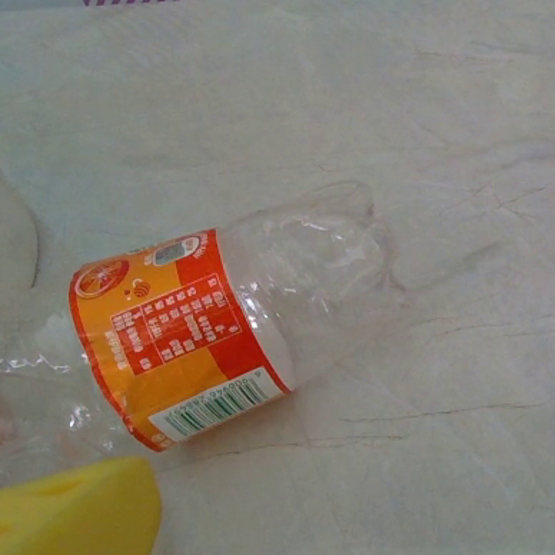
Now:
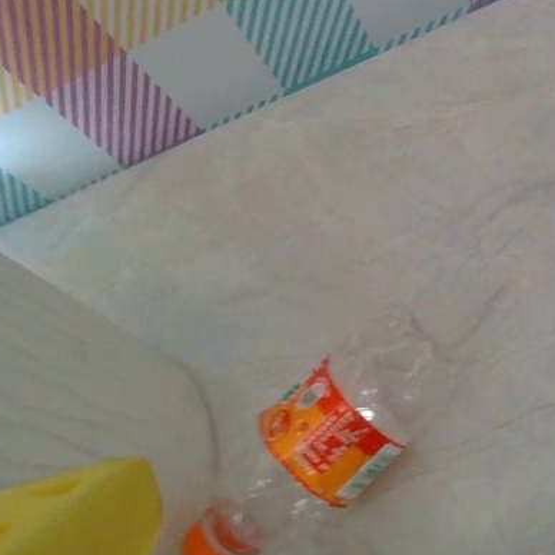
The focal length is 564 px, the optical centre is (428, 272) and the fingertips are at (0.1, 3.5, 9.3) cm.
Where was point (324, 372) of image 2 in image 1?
[209, 231]
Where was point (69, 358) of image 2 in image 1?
out of view
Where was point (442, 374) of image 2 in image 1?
[377, 315]
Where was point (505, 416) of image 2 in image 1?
[447, 403]
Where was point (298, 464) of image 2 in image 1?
[106, 345]
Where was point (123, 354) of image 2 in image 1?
out of view
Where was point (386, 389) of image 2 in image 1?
[289, 292]
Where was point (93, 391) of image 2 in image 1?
out of view
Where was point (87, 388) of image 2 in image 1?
out of view
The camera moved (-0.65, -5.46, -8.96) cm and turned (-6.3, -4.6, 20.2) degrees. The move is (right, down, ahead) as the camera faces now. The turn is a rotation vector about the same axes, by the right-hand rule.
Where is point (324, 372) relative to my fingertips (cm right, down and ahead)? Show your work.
Match in image 1: (209, 231)
Lens distortion: small
Without the rotation = (209, 231) rotated by (6.3, 4.6, -20.2) degrees = (246, 240)
Shift in y = 240 − 372 = -132 px
Pixels from centre = 240 − 272 = -32 px
Depth = (focal length × move down − pixels from centre × move ahead) ÷ shift = (564 × (-5.46) − (-32) × (-8.96)) ÷ (-132) = (-3079.44 − 286.72) ÷ (-132) = -3366.16 ÷ (-132) = 25.5 cm
Right of the camera = (x − centre x) × depth ÷ focal length = (324 − 428) × 25.5 ÷ 564 = -4.7 cm
Down from the camera = (y − centre y) × depth ÷ focal length = (372 − 272) × 25.5 ÷ 564 = 4.5 cm
From the fingertips = (right, down, depth) − fingertips = (-4.7, 4.5, 25.5) − (0.1, 3.5, 9.3) = (-4.8, 1.0, 16.2) cm
Between the fingers? no
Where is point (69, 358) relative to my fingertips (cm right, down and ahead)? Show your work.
Match in image 1: out of view, so can't triangulate
Depth by eye ≈ 24.8 cm
Right of the camera ≈ -16.0 cm
Down from the camera ≈ 3.8 cm
From the fingertips = (right, down, depth) − fingertips = (-16.0, 3.8, 24.8) − (0.1, 3.5, 9.3) = (-16.1, 0.3, 15.5) cm
Between the fingers? no
